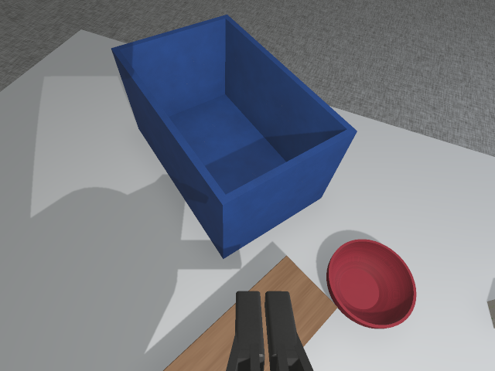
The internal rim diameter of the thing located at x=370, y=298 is 9.6cm.
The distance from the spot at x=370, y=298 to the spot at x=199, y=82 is 41.2cm.
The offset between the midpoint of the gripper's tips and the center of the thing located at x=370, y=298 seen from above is 16.8cm.
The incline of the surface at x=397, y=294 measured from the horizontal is 55°.
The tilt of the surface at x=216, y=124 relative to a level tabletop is 0°.
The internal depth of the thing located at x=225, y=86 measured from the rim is 14.0cm.
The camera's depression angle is 57°.
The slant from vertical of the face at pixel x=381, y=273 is 49°.
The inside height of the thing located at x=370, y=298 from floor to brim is 3.9cm.
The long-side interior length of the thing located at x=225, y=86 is 25.5cm.
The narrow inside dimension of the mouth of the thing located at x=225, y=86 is 16.0cm.
